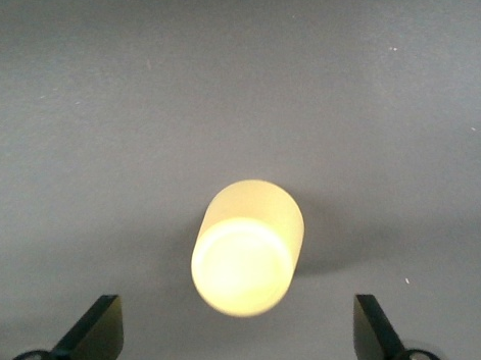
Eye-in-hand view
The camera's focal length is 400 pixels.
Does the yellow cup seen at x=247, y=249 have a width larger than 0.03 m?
yes
